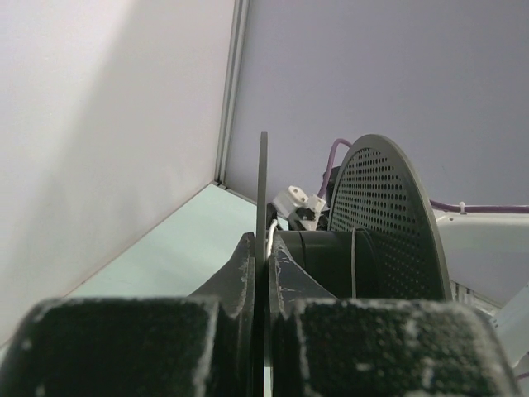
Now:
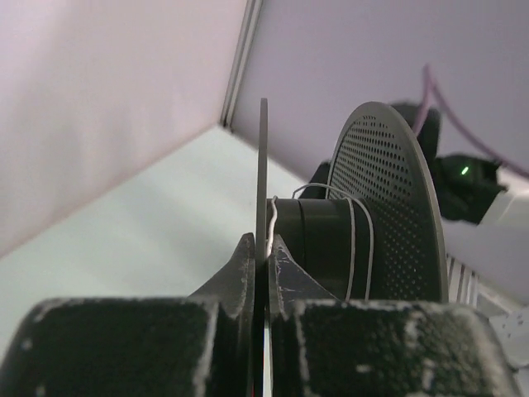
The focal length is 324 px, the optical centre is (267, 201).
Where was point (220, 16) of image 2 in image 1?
[204, 95]
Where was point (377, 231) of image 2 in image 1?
moved
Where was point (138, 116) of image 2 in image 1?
[142, 186]
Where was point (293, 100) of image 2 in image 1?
[276, 154]
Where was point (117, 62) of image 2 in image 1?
[122, 145]
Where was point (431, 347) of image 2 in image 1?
on the gripper
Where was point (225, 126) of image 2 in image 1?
[219, 184]
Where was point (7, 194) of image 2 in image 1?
[35, 267]
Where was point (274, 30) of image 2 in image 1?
[251, 98]
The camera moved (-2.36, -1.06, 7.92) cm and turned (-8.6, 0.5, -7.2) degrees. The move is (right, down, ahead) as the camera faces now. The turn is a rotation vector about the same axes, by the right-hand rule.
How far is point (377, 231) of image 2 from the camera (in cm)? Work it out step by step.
Same point in image 1: it moved, so can't triangulate
Depth by eye: about 16.9 cm
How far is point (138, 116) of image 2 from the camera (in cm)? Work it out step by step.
Same point in image 1: (142, 186)
Lens distortion: small
With the camera's turn undone = (142, 186) rotated by (8.6, -0.5, 7.2) degrees = (142, 120)
Shift in x = 142 - 138 = 4 px, too small to triangulate
Depth by eye: about 64.1 cm
